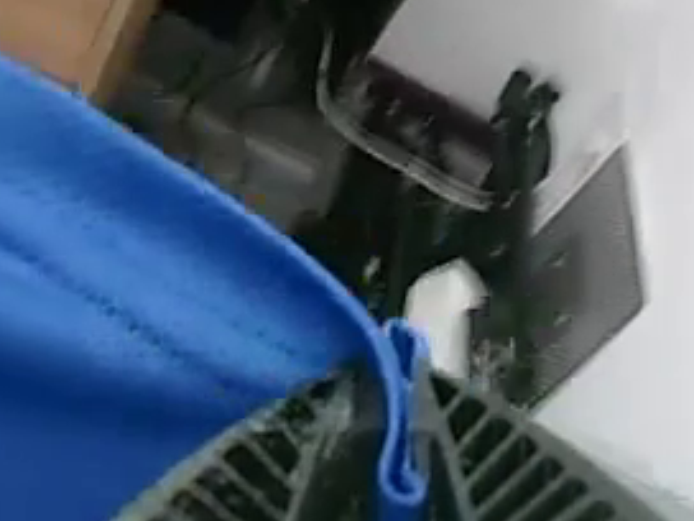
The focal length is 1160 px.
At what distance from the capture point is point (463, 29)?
139.4 cm

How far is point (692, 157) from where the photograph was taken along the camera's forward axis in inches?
40.23

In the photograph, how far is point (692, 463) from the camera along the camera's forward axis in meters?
0.89

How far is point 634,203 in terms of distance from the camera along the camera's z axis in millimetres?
1091

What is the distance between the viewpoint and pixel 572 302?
1137 millimetres

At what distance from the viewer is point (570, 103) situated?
1297 mm

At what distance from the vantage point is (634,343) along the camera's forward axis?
3.336 ft
